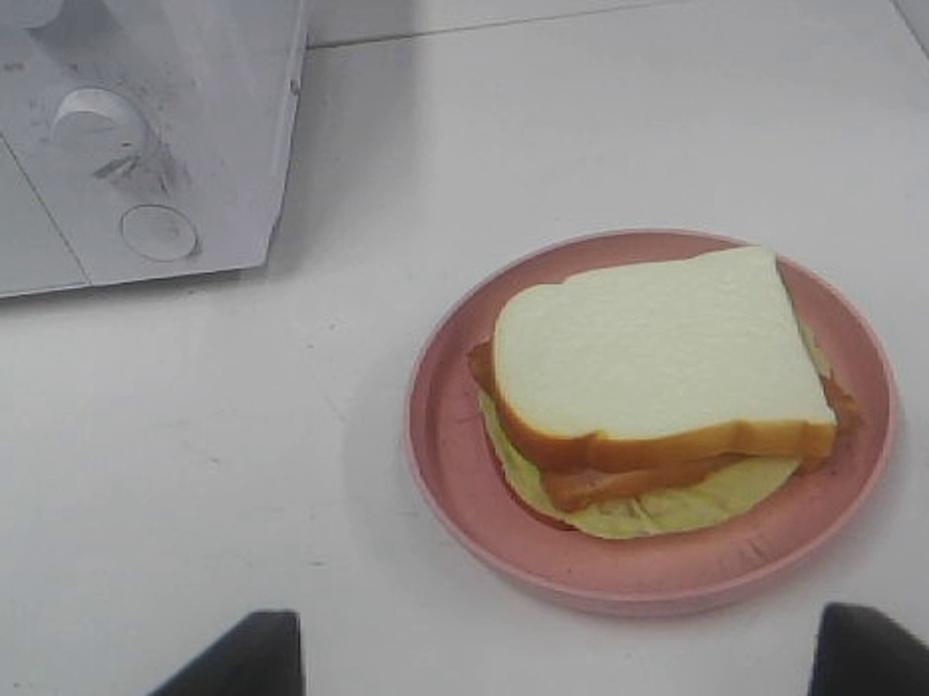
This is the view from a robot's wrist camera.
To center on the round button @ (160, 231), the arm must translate left.
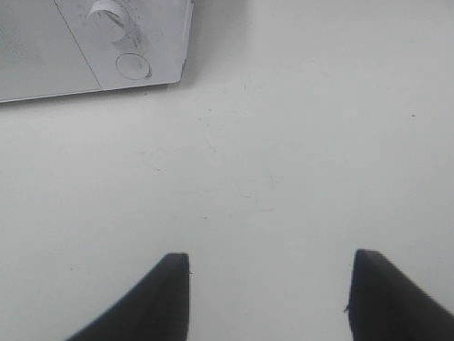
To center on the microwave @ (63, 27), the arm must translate left.
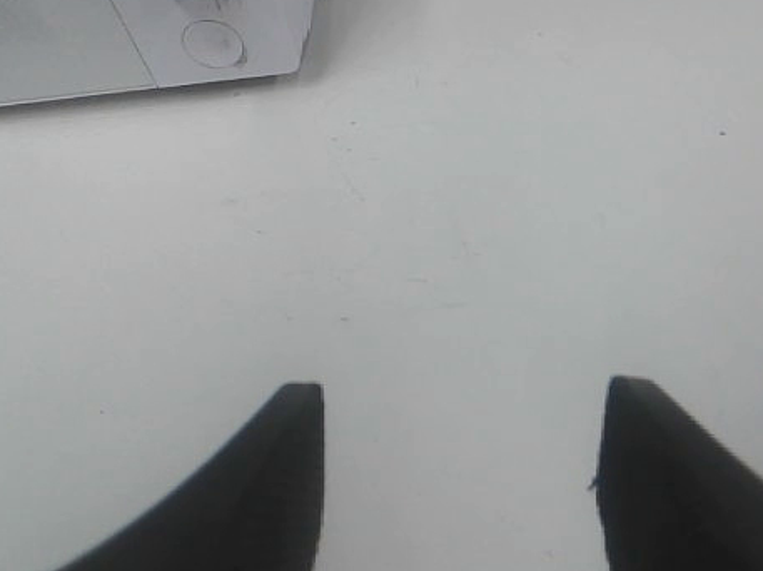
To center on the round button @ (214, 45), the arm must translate left.
